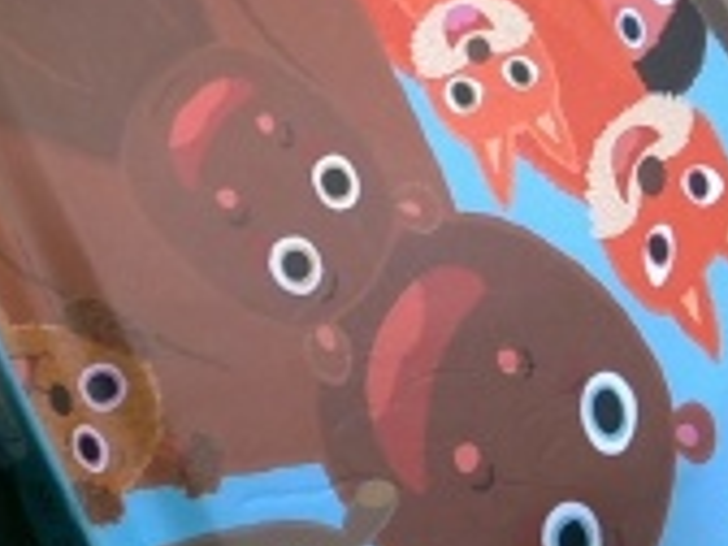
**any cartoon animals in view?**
Yes, there are several cartoon animals printed on the surface.

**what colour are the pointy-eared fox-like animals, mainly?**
orange-red

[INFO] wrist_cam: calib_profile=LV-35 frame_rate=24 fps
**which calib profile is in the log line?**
The calib profile is LV-35.

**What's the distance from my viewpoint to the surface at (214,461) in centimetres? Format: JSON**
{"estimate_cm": 7.7}

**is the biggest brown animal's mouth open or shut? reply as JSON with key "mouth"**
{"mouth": "open"}

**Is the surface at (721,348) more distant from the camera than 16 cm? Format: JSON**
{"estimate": false}

